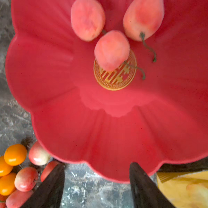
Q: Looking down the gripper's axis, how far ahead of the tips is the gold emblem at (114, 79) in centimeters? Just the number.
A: 10.2
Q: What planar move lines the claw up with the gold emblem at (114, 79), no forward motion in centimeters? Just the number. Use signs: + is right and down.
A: (2.5, -4.1)
